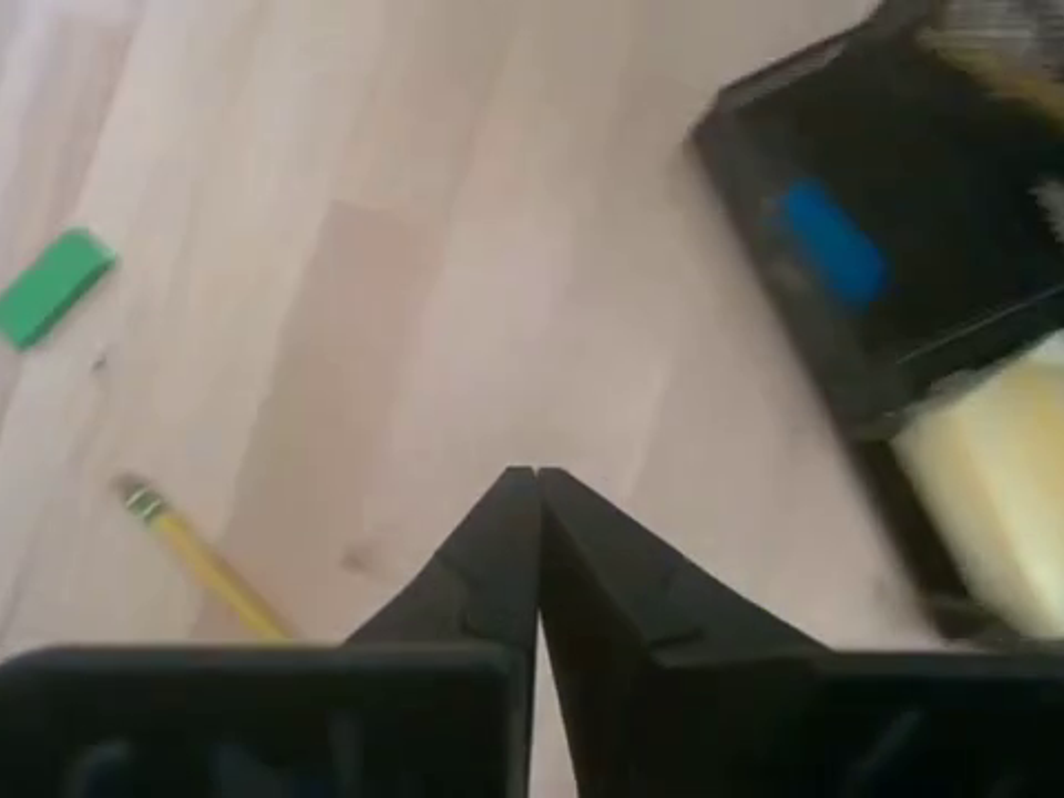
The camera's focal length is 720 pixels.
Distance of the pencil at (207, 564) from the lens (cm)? approx. 26.5 cm
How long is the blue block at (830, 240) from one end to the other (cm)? approx. 4.6 cm
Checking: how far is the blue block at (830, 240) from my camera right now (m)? approx. 0.240 m
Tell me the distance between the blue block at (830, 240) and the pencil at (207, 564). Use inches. approx. 9.7 in
